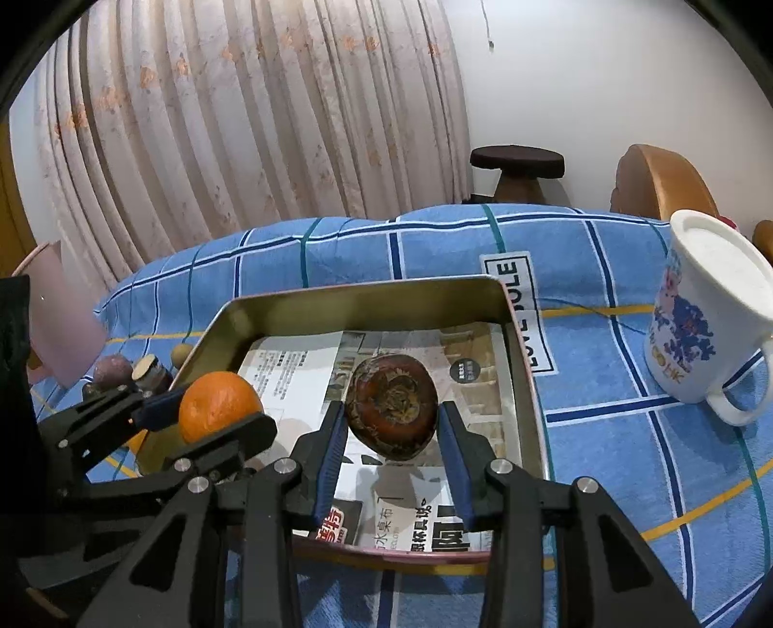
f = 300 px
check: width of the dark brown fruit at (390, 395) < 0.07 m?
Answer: yes
